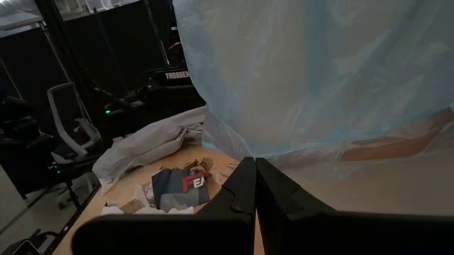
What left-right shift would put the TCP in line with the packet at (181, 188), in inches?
Close to 3.9 inches left.
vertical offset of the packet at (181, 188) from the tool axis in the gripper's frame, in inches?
Go 7.8 inches down.
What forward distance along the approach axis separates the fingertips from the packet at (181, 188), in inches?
Around 10.5 inches forward.
